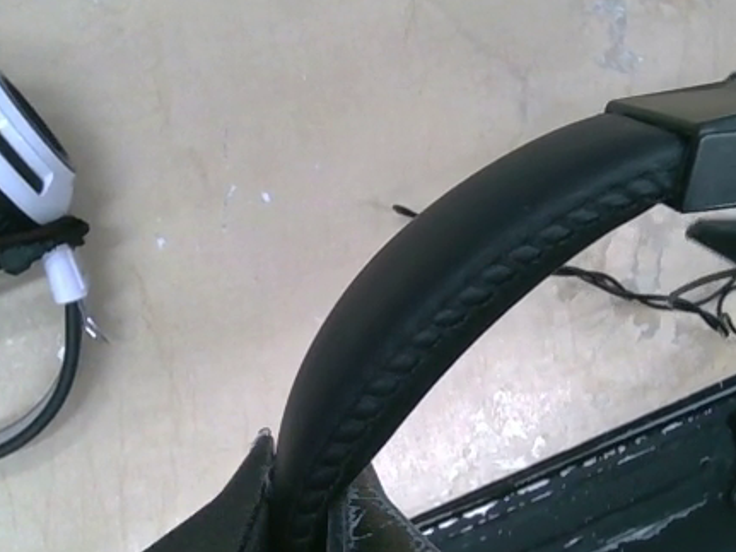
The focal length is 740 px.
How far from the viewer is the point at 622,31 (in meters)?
0.538

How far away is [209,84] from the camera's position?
467 millimetres

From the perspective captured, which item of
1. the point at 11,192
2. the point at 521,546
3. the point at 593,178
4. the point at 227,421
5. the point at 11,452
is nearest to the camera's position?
the point at 593,178

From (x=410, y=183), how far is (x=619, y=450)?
240 mm

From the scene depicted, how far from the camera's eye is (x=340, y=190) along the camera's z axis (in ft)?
1.587

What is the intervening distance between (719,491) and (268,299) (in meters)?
0.358

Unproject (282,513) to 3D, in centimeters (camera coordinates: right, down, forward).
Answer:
(-1.2, 3.2, 9.8)

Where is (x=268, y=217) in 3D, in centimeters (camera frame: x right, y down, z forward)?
(-6.4, -3.6, 47.2)

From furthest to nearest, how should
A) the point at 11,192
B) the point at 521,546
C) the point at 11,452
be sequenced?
the point at 521,546, the point at 11,452, the point at 11,192

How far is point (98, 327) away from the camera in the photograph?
0.442 meters

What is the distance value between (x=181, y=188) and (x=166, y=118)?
0.044 metres

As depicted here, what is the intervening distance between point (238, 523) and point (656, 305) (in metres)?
0.495

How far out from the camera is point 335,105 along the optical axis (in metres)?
0.486

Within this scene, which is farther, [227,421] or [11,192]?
[227,421]

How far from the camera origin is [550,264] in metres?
0.088

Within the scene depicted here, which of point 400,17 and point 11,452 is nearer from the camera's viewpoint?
point 11,452

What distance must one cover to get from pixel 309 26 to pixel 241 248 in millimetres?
150

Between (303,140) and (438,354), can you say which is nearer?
(438,354)

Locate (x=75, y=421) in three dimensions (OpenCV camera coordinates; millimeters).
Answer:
(-178, 88, 438)

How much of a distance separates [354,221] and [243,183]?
7.5cm

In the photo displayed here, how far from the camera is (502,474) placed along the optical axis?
501 mm

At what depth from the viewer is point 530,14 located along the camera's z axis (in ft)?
1.710

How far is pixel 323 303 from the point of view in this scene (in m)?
0.478
